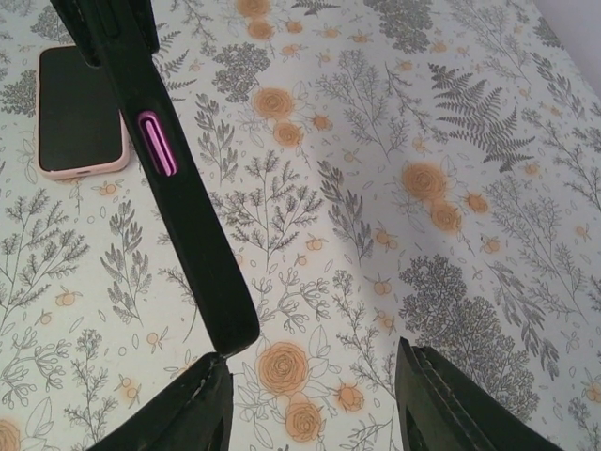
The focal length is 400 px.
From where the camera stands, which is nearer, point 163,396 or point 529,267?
point 163,396

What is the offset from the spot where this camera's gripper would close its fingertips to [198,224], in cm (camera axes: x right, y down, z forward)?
(-2.9, -3.5, 0.0)

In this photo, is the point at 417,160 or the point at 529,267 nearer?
the point at 529,267

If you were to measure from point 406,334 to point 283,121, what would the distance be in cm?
23.4

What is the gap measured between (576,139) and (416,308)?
0.930 ft

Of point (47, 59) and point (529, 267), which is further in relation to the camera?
point (47, 59)

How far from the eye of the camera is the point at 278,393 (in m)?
0.30

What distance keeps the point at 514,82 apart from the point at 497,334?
0.30 metres

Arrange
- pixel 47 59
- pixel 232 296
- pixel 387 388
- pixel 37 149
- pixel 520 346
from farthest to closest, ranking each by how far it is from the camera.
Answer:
pixel 47 59 → pixel 37 149 → pixel 520 346 → pixel 387 388 → pixel 232 296

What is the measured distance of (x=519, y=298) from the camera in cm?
35.1

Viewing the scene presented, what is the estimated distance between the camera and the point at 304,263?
1.142 feet

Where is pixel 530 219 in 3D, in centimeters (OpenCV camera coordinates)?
(22.6, -0.6, 38.7)

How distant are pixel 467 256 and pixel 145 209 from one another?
0.29 metres

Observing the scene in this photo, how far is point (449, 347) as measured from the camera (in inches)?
12.91

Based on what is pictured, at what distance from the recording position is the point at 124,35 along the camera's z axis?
0.11 meters

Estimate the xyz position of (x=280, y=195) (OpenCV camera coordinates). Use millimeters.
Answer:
(-18, -27, 373)

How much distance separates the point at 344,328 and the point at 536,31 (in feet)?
1.52

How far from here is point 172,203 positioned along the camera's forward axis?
3.76 inches

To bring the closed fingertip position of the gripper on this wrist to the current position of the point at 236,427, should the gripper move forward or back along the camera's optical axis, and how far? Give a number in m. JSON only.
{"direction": "forward", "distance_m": 0.196}

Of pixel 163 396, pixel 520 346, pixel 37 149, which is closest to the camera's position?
pixel 163 396

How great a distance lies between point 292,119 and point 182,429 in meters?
0.37

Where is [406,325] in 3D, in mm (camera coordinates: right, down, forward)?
(88, 84, 333)

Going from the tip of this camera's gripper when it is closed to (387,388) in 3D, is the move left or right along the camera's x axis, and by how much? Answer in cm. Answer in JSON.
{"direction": "right", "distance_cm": 6.3}

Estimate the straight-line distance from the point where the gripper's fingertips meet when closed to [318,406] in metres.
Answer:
0.23

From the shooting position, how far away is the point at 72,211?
34.9 centimetres

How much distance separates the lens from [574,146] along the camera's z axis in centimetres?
43.2

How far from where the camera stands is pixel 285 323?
1.067 ft
